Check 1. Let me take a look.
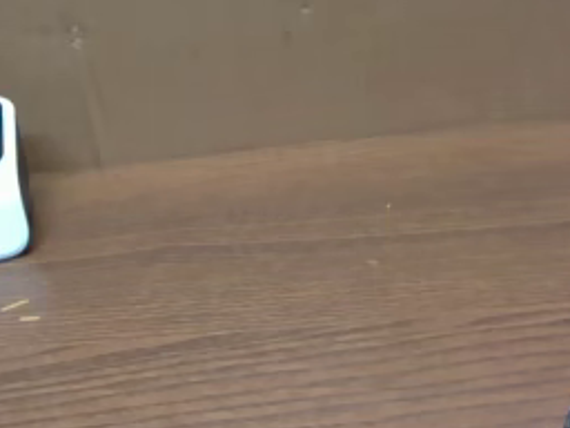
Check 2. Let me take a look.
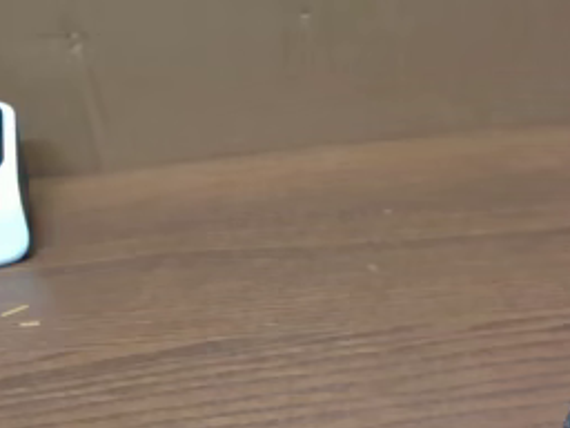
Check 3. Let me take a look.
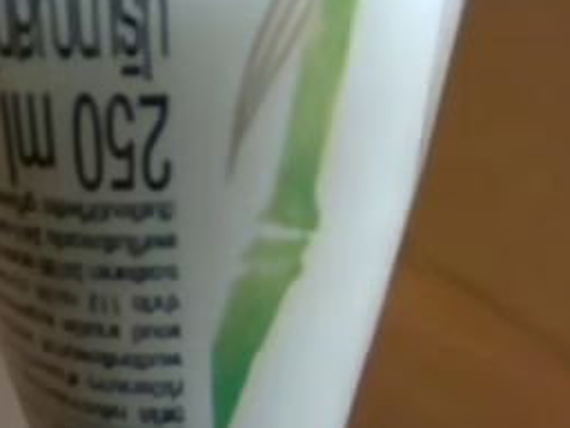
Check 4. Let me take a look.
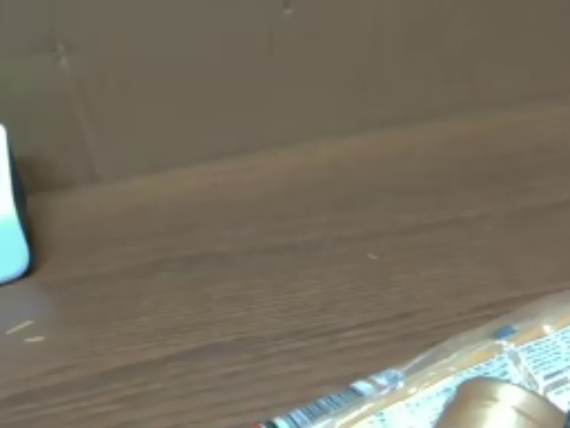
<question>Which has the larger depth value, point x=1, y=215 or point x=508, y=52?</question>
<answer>For point x=1, y=215 versus point x=508, y=52, the deeper object is point x=508, y=52.</answer>
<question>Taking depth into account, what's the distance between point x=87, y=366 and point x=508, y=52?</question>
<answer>The direct distance between point x=87, y=366 and point x=508, y=52 works out to 41 centimeters.</answer>
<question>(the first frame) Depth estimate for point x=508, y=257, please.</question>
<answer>The camera depth at point x=508, y=257 is 45 centimeters.</answer>
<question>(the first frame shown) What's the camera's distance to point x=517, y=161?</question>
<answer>The camera is separated from point x=517, y=161 by 57 centimeters.</answer>
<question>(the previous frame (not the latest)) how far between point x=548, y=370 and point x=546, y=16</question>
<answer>The real-world distance between point x=548, y=370 and point x=546, y=16 is approximately 28 centimeters.</answer>
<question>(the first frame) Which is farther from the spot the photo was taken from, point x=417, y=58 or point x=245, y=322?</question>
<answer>Checking point x=417, y=58 against point x=245, y=322, the farther from the camera turns out to be point x=417, y=58.</answer>
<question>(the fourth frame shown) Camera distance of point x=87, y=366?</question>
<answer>The photo places point x=87, y=366 at a depth of 41 centimeters.</answer>
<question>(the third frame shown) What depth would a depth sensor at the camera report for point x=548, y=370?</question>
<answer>The camera depth at point x=548, y=370 is 52 centimeters.</answer>
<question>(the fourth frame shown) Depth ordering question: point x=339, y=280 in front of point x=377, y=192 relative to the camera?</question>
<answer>yep</answer>
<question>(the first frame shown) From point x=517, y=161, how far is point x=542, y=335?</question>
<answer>Measured in 3D, the distance from point x=517, y=161 to point x=542, y=335 is 21 centimeters.</answer>
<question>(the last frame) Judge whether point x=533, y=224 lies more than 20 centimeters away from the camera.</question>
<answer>yep</answer>
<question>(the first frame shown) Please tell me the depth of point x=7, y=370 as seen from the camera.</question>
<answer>Looking through the camera, point x=7, y=370 is about 40 centimeters away.</answer>
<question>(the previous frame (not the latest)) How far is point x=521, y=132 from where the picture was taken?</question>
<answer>The distance from the camera to point x=521, y=132 is 38 centimeters.</answer>
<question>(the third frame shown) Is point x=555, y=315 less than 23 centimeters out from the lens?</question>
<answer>nope</answer>
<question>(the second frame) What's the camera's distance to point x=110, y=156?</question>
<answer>Point x=110, y=156 is at a depth of 64 centimeters.</answer>
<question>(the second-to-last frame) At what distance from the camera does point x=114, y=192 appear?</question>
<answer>From the lens, point x=114, y=192 is about 5 centimeters away.</answer>
